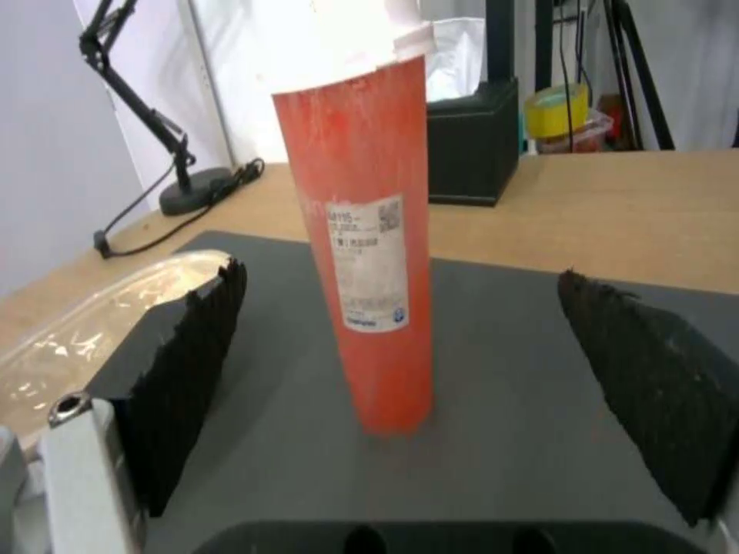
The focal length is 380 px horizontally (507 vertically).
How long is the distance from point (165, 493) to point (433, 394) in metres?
0.208

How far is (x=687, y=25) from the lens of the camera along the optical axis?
2104mm

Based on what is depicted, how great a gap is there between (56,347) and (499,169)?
467 mm

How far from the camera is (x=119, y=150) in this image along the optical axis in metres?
1.055

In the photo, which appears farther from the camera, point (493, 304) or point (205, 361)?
point (493, 304)

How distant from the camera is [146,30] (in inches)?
34.02

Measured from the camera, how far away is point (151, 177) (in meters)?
1.067

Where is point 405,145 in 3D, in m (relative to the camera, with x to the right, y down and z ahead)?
(0.016, -0.046, 0.173)

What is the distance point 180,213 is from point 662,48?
2.752 meters

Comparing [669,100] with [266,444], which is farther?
[669,100]

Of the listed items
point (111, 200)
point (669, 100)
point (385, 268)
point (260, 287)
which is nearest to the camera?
point (385, 268)

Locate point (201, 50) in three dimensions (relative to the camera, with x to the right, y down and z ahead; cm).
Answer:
(-37.5, -37.8, 82.7)

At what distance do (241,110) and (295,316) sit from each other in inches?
24.42

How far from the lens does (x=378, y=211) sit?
0.180m

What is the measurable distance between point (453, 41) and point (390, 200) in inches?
14.22

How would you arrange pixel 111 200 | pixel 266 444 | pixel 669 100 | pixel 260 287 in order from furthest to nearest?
1. pixel 669 100
2. pixel 111 200
3. pixel 260 287
4. pixel 266 444

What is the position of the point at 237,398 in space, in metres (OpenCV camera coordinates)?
(-0.108, 0.075, 0.306)

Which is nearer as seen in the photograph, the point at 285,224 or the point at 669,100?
the point at 285,224

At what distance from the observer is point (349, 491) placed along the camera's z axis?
0.226 meters

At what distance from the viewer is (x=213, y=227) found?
0.613m

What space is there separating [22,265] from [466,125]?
1054 mm

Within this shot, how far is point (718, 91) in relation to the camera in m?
2.137

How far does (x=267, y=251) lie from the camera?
0.494m
